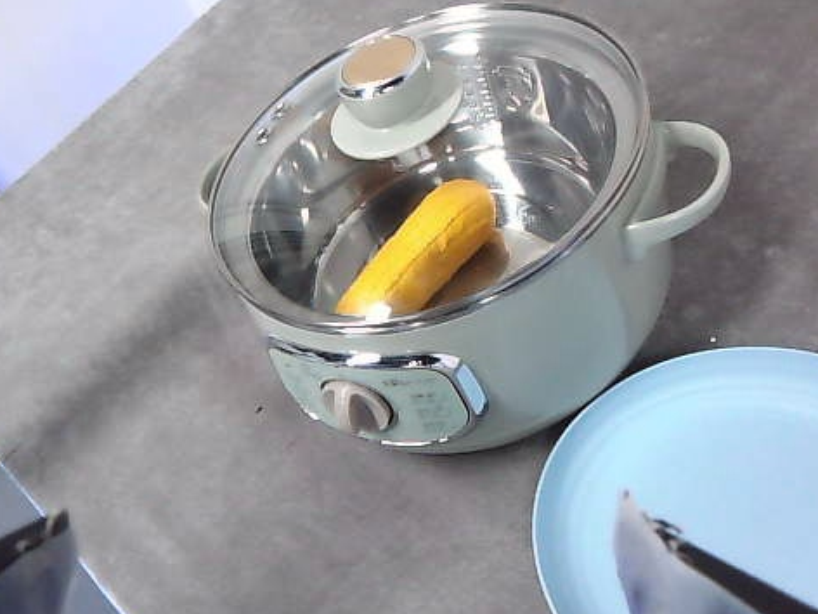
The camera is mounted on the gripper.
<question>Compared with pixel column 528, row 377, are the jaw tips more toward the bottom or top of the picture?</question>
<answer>Bottom</answer>
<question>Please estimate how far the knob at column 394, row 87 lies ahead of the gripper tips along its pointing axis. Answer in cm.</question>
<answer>About 28.6 centimeters</answer>
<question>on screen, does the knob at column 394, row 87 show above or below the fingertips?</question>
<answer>Above</answer>
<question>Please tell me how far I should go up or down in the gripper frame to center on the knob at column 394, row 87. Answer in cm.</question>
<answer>6.8 centimeters up</answer>
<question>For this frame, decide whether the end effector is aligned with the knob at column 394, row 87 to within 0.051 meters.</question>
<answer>Nope</answer>
